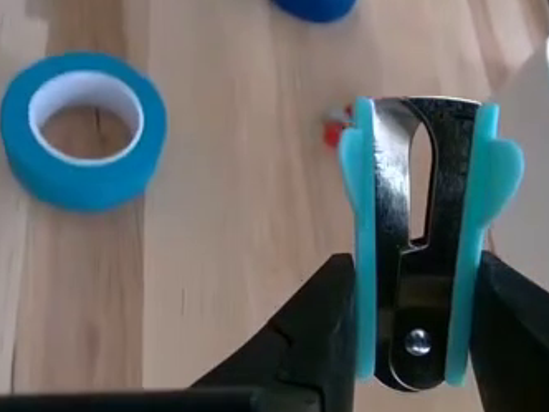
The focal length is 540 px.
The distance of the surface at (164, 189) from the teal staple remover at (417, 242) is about 0.176 m.
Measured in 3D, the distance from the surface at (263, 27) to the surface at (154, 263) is 0.149 m.
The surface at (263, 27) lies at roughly 0.307 m from the camera.
